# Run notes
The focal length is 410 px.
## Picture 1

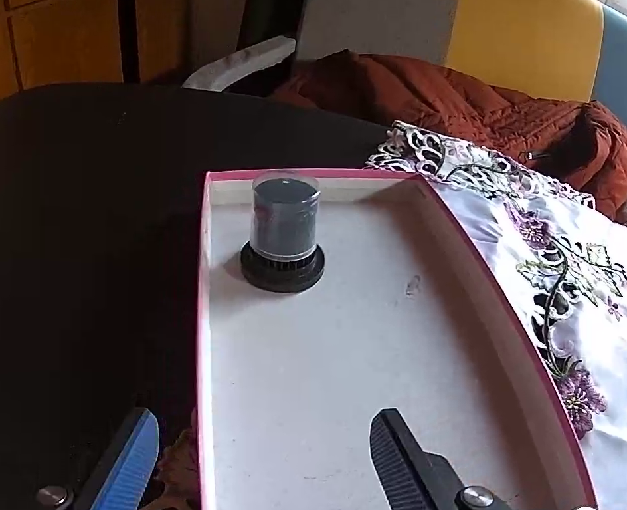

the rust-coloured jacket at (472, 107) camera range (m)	0.746
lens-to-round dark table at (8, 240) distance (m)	0.280
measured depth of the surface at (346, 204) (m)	0.350
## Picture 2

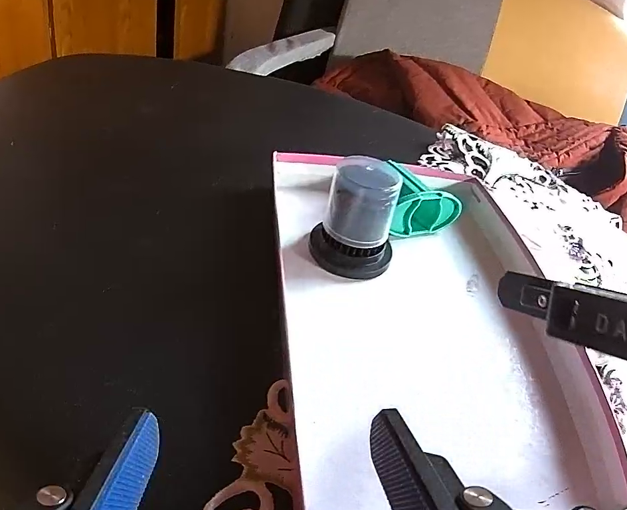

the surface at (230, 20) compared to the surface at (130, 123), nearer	surface at (130, 123)
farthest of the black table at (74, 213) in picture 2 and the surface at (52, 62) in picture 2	surface at (52, 62) in picture 2
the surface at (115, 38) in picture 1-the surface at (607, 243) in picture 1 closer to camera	surface at (607, 243) in picture 1
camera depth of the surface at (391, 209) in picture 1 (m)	0.354
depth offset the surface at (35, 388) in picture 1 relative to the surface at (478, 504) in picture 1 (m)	0.120
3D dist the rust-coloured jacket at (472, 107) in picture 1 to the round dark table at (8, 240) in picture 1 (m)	0.799
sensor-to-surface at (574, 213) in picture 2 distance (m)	0.440
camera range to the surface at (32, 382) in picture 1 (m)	0.191
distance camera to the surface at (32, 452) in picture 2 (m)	0.145
